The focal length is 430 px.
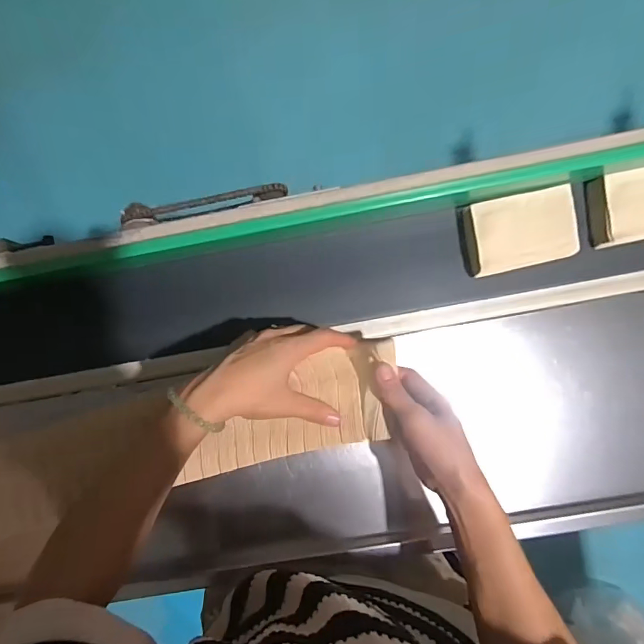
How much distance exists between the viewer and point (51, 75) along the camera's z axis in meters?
1.54

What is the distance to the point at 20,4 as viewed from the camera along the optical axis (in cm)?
147.5

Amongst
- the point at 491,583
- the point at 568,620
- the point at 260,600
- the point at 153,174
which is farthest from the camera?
the point at 153,174

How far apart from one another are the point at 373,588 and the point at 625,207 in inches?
18.43

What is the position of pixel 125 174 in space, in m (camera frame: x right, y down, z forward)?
(-0.759, -0.531, 1.672)

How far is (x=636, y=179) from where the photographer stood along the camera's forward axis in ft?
1.62

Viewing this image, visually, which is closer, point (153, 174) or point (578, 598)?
point (578, 598)

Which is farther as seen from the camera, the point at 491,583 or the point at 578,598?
the point at 578,598

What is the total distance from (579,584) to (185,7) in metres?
2.36

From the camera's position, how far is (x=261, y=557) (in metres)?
0.48

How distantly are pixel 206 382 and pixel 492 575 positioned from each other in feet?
0.95

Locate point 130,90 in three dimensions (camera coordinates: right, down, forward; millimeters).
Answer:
(-729, -830, 1704)

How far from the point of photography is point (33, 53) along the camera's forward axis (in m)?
1.49

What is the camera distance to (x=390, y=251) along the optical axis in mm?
697

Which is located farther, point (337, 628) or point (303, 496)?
point (303, 496)

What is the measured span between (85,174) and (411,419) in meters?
1.63

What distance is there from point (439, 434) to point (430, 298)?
0.36 m

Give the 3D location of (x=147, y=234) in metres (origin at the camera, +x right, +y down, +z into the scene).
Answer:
(-0.200, -0.093, 0.488)

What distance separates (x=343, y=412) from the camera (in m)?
0.42

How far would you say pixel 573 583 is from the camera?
125.5cm

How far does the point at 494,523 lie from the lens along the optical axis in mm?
363

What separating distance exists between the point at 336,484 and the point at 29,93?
167.1 centimetres

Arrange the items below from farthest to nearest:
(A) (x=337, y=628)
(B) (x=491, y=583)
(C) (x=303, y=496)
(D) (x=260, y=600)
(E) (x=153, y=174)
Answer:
(E) (x=153, y=174) → (C) (x=303, y=496) → (D) (x=260, y=600) → (B) (x=491, y=583) → (A) (x=337, y=628)
